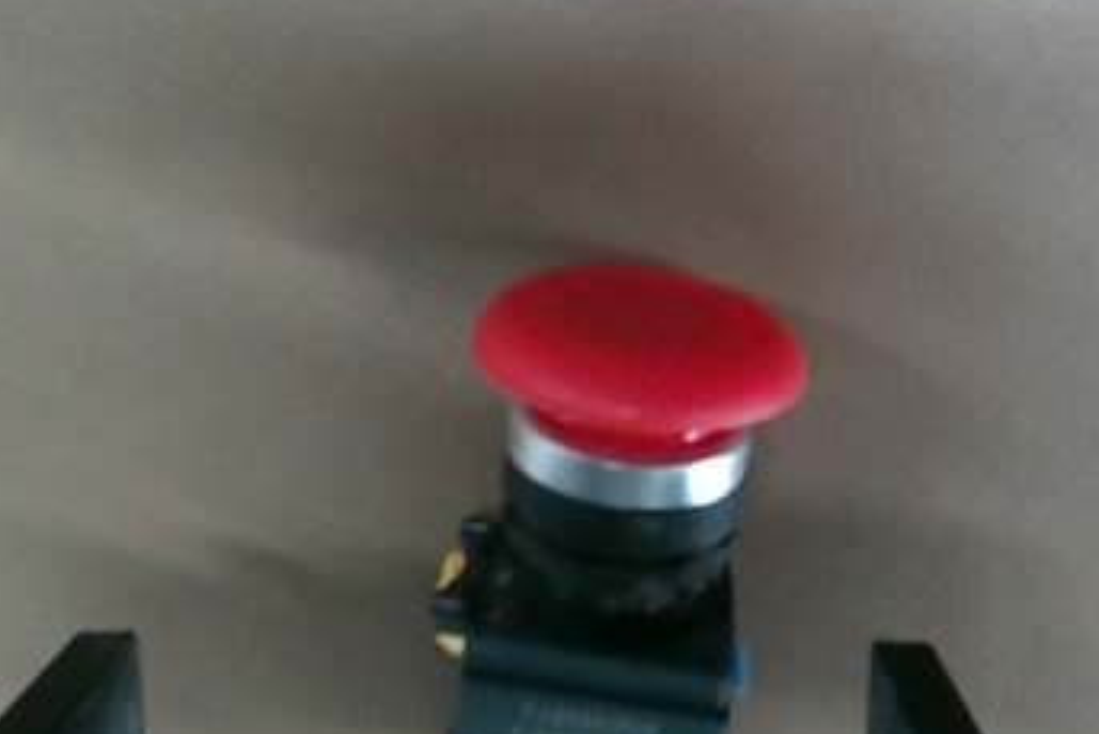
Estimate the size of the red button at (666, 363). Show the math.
Real span: about 3.7 cm
Edges: (479, 363), (805, 363)
Span in the image = 805 - 479 = 326 px
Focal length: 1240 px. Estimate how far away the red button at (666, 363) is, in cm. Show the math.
Depth = focal length * real span / span in the image = 1240 * 3.7 / 326 = 14.1 cm
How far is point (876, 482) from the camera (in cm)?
16.8
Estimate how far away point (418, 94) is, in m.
0.160
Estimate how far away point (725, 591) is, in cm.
15.6
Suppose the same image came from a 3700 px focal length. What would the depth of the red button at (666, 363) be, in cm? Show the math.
Depth = focal length * real span / span in the image = 3700 * 3.7 / 326 = 42.0 cm
